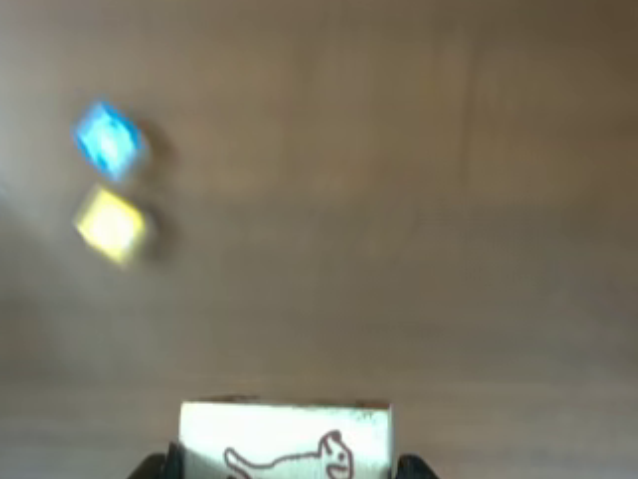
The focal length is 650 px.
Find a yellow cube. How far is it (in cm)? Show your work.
Location: (114, 225)
Edges: (95, 248), (128, 203)
Apparent span = √((128 - 95)² + (248 - 203)²) = 56 px
Physical span ≈ 3.4 cm
Distance from the camera = focal length · physical span / apparent span = 650 · 3.4 / 56 = 39.5 cm
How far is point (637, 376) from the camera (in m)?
0.405
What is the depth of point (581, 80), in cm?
41.2
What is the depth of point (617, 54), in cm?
41.2
